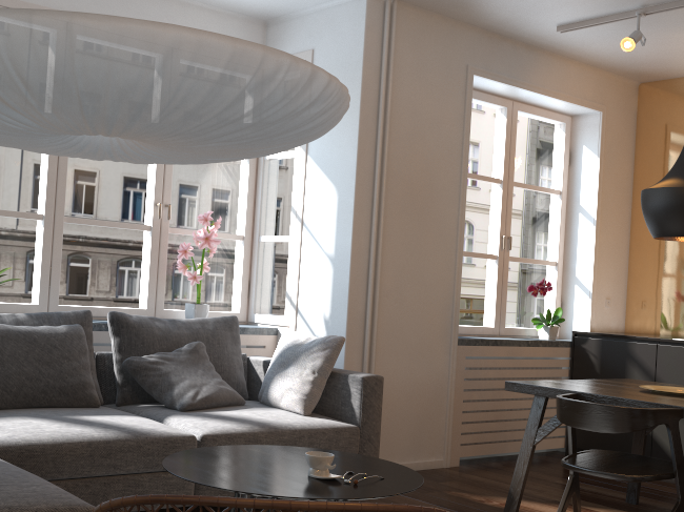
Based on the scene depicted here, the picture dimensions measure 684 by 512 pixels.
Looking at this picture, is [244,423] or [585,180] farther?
[585,180]

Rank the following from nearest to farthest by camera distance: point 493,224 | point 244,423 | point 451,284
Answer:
point 244,423
point 451,284
point 493,224

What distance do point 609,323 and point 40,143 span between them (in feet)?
17.2

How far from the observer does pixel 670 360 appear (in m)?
6.17

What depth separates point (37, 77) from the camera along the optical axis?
2.15m

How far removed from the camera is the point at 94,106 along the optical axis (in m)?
2.29

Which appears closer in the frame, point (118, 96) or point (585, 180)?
point (118, 96)

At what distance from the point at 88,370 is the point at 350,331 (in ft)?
5.23

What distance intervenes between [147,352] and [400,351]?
5.28ft

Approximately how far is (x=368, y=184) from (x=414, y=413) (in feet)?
4.69

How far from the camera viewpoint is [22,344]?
4181mm

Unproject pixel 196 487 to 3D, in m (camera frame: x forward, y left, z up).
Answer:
(3.97, 0.63, -1.00)

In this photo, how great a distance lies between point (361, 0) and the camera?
5.42 m

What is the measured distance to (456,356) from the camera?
233 inches

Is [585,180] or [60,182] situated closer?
[60,182]

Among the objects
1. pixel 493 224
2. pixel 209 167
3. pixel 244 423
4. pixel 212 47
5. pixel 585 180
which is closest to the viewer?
pixel 212 47

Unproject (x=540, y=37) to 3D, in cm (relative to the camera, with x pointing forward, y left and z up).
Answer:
(616, -128, 142)

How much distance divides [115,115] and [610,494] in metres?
4.11

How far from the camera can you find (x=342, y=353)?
210 inches

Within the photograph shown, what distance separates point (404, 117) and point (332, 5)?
0.80 metres

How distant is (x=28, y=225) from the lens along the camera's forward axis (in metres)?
52.2

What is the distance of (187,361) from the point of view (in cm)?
473

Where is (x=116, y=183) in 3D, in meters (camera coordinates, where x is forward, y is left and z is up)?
(53.41, 13.12, 4.23)
